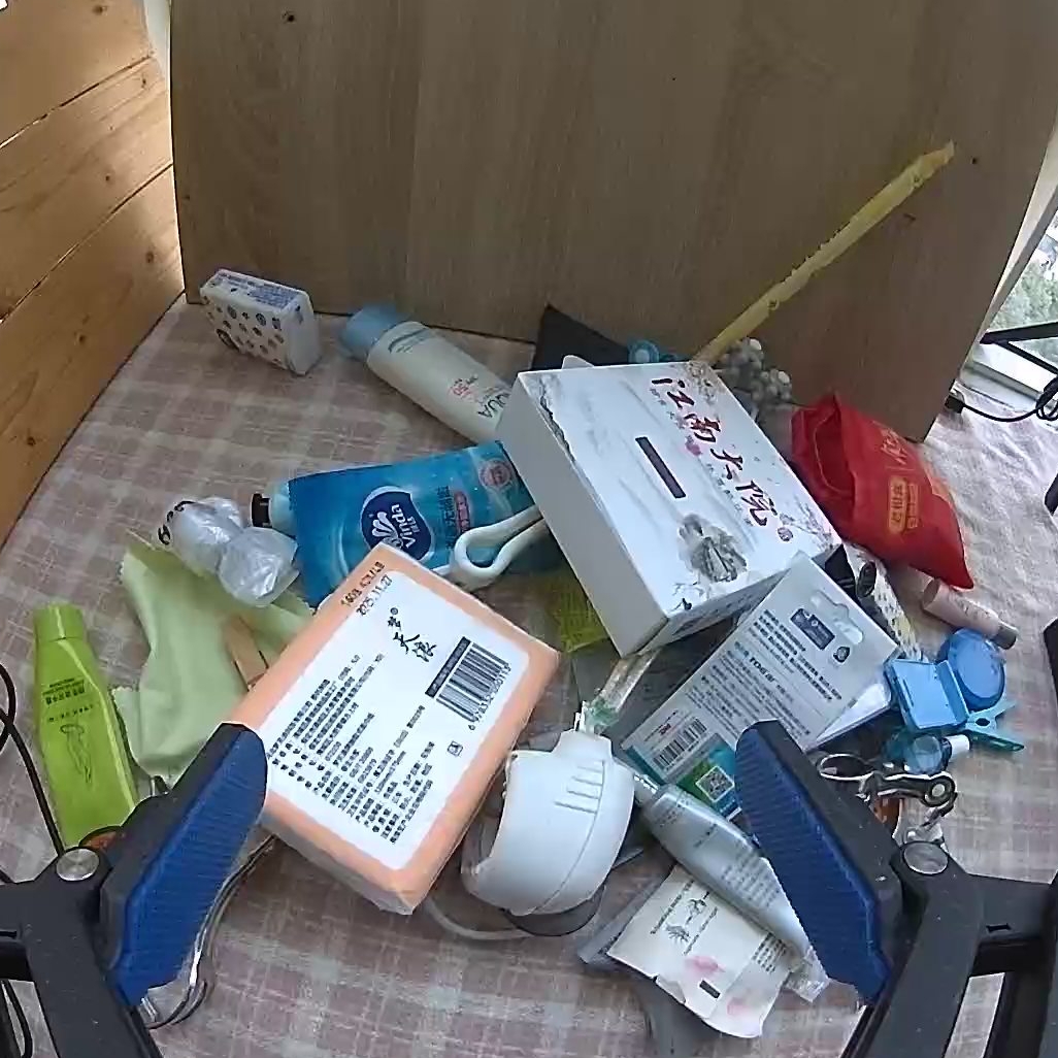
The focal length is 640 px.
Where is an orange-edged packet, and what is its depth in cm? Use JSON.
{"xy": [398, 728], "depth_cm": 19.9}
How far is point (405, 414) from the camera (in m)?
0.351
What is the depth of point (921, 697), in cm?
24.0
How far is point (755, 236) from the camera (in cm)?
31.2
